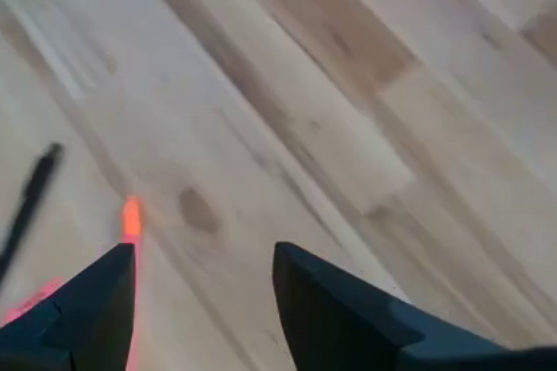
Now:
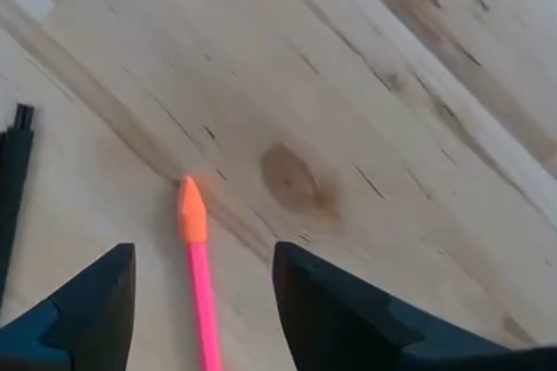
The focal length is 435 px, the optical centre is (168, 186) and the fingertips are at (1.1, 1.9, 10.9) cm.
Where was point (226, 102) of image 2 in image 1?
[164, 159]
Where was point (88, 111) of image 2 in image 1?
[89, 154]
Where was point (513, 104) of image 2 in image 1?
[334, 187]
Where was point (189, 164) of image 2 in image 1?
[137, 191]
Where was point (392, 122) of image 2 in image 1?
[260, 186]
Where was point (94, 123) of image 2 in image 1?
[90, 161]
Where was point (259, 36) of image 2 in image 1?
[190, 128]
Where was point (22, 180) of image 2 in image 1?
[41, 187]
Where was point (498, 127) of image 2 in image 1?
[325, 199]
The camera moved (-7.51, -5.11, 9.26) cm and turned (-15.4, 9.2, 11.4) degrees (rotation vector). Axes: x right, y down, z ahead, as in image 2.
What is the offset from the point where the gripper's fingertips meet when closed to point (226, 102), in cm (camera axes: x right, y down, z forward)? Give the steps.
In image 1: (164, 159)
Lens distortion: small
Corrected for the turn = (164, 159) rotated by (15.4, -9.2, -11.4) degrees = (73, 44)
Parallax in x = 73 - 226 = -153 px
Pixels from centre = 73 - 168 = -95 px
Depth = (focal length × move right - pixels from centre × move ahead) / parallax = (435 × (-7.51) - (-95) × 9.26) / (-153) = (-3266.85 - (-879.7)) / (-153) = -2387.15 / (-153) = 15.6 cm
Right of the camera = (x - centre x) × depth / focal length = (226 - 168) × 15.6 / 435 = 2.1 cm
Down from the camera = (y - centre y) × depth / focal length = (102 - 186) × 15.6 / 435 = -3.0 cm
From the fingertips = (right, down, depth) - fingertips = (2.1, -3.0, 15.6) - (1.1, 1.9, 10.9) = (1.0, -4.9, 4.7) cm
Between the fingers? no
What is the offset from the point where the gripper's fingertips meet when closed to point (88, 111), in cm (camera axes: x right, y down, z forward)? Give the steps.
In image 1: (89, 154)
Lens distortion: small
Corrected for the turn = (89, 154) rotated by (15.4, -9.2, -11.4) degrees = (-10, 53)
Parallax in x = -10 - 88 = -98 px
Pixels from centre = -10 - 168 = -178 px
Depth = (focal length × move right - pixels from centre × move ahead) / parallax = (435 × (-7.51) - (-178) × 9.26) / (-98) = (-3266.85 - (-1648.28)) / (-98) = -1618.57 / (-98) = 16.5 cm
Right of the camera = (x - centre x) × depth / focal length = (88 - 168) × 16.5 / 435 = -3.0 cm
Down from the camera = (y - centre y) × depth / focal length = (111 - 186) × 16.5 / 435 = -2.8 cm
From the fingertips = (right, down, depth) - fingertips = (-3.0, -2.8, 16.5) - (1.1, 1.9, 10.9) = (-4.1, -4.7, 5.6) cm
Between the fingers? no
